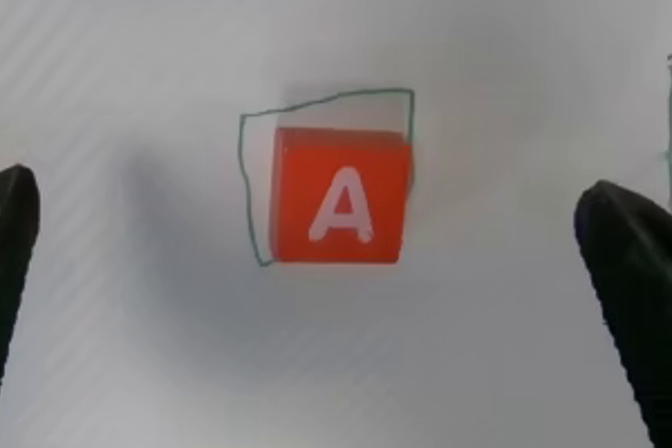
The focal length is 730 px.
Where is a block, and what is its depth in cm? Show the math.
Pixel: (341, 166)
Opposite edges: (271, 193), (406, 198)
Size in pixels = √((406 - 271)² + (198 - 193)²) = 135 px
True size ≈ 3.1 cm
Distance = focal length × true size / size in pixels = 730 × 3.1 / 135 = 16.8 cm
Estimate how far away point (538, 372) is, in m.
0.204
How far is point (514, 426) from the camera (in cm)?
20.9
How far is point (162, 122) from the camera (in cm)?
17.1
